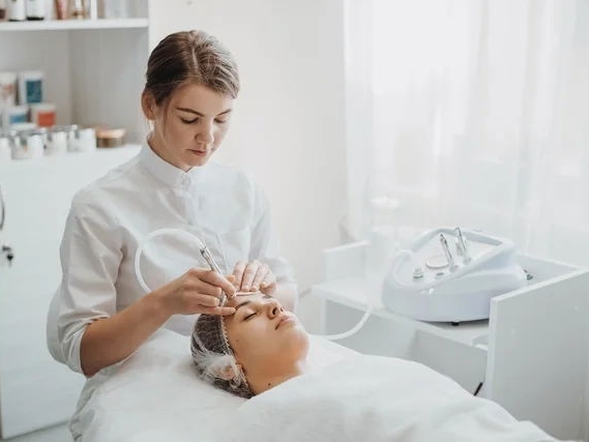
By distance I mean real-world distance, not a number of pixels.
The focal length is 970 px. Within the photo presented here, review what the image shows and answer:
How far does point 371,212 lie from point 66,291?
133 centimetres

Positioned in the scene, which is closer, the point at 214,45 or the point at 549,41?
the point at 214,45

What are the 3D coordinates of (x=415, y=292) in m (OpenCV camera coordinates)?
(0.27, 0.16, 2.18)

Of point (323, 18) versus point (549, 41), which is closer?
point (549, 41)

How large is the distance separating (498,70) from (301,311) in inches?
45.4

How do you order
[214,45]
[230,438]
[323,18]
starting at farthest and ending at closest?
[323,18], [214,45], [230,438]

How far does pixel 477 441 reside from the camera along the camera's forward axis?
1372 millimetres

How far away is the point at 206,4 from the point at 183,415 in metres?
1.61

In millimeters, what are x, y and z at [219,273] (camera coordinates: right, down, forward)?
(-130, 92, 1690)

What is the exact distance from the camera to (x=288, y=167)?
10.3 feet

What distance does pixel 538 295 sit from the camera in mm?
2101

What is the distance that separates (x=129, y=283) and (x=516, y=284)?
88cm

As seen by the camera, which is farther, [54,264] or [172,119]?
[54,264]

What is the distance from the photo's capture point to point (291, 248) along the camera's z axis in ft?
10.5

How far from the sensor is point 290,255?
321 cm

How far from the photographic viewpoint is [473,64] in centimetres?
254

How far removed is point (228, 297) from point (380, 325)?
90 centimetres

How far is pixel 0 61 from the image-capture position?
282 centimetres

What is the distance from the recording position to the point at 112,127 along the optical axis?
9.45 feet

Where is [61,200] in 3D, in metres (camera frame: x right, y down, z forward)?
(-0.64, -0.06, 2.65)

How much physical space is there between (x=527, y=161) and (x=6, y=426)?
1.57 metres

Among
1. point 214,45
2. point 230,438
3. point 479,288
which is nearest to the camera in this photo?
point 230,438

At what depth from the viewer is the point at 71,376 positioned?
2.77 m
